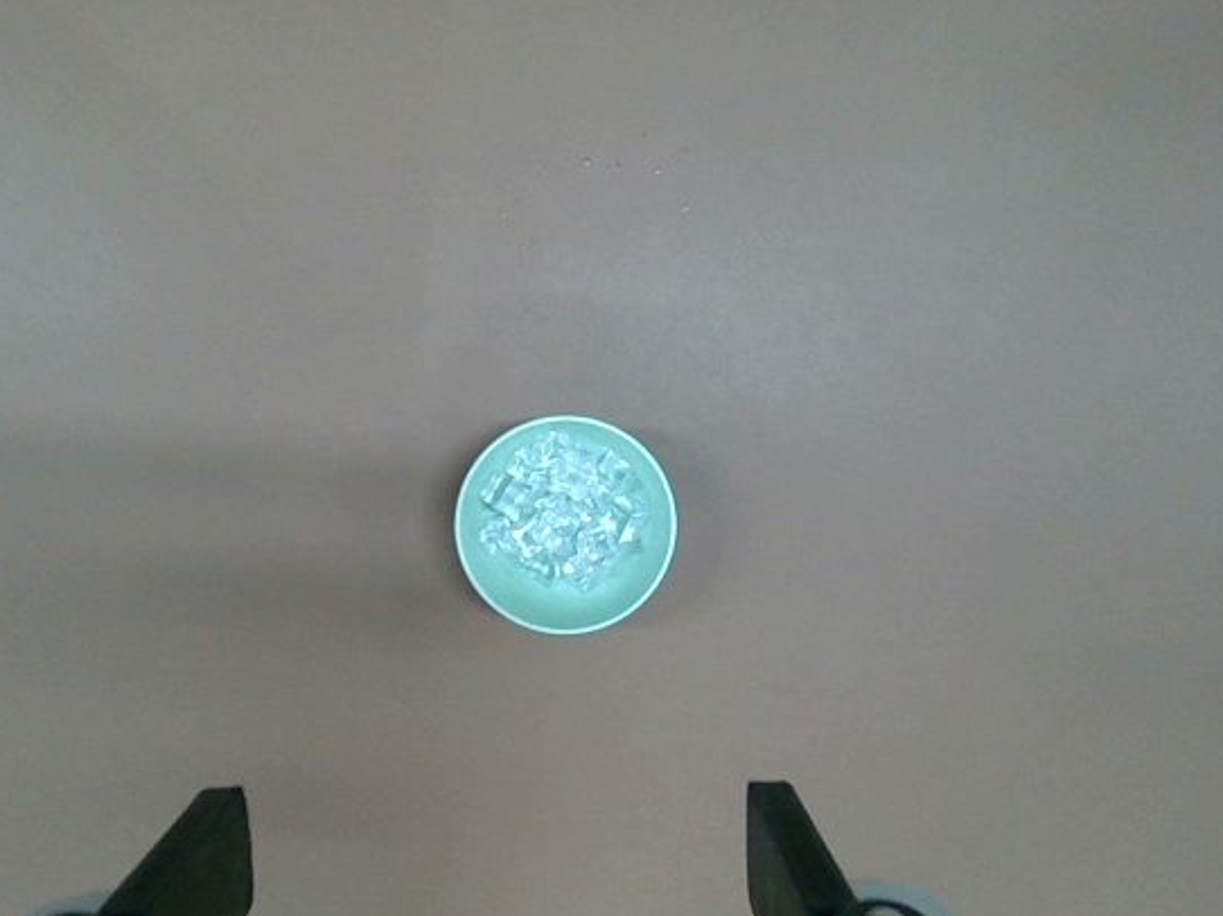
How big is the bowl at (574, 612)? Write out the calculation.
Physical size ≈ 14.2 cm
Edge pixels: (454, 525), (675, 525)
Size in the image = 675 − 454 = 221 px
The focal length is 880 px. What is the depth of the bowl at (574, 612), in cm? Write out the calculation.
Depth = focal length × physical size / size in the image = 880 × 14.2 / 221 = 56.5 cm
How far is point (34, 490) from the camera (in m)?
0.586
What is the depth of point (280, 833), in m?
0.615
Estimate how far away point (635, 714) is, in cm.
60.3
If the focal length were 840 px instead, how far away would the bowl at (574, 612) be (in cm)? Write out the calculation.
Depth = focal length × physical size / size in the image = 840 × 14.2 / 221 = 54.0 cm
